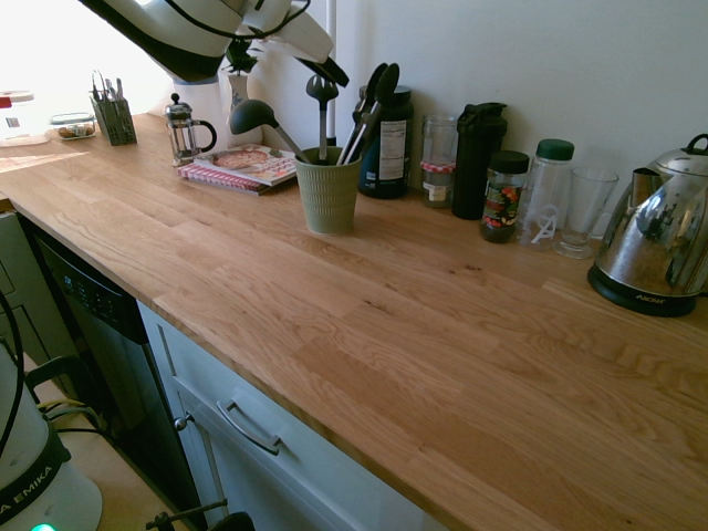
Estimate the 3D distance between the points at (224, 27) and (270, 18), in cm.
8.9
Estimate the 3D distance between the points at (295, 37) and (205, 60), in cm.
14.1
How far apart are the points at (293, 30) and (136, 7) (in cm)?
21.2
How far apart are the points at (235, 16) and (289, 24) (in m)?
0.098
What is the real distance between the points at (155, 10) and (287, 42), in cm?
17.3
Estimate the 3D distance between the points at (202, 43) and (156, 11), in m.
0.058
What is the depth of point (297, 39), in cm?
61.4
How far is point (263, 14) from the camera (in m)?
0.599
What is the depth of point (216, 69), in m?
0.564
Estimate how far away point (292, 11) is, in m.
0.605
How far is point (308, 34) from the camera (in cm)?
61.7
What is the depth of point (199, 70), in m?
0.544
